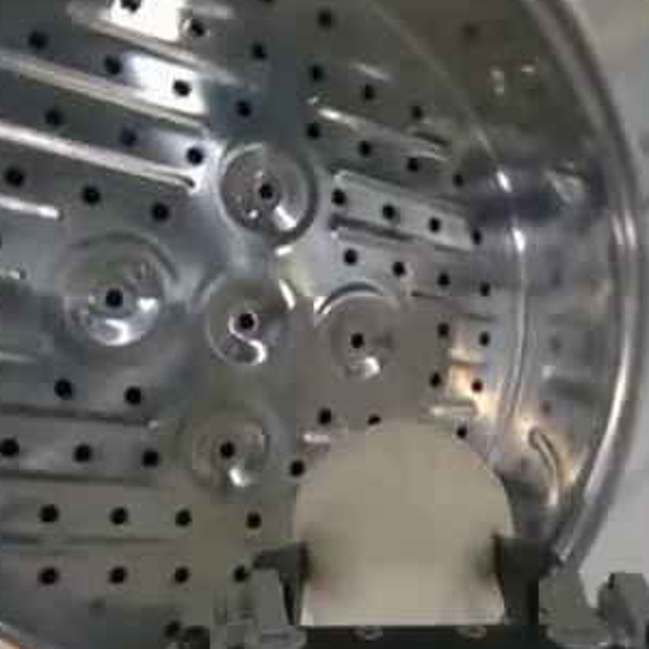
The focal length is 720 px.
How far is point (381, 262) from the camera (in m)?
0.31
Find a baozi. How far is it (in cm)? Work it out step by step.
Pixel: (396, 526)
Endpoints: (293, 521), (511, 521)
Size in pixels = 511 - 293 = 218 px
Real size ≈ 7.3 cm
Distance = focal length · real size / size in pixels = 720 · 7.3 / 218 = 24.1 cm
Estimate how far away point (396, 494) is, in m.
0.24
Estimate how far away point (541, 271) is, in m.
0.33
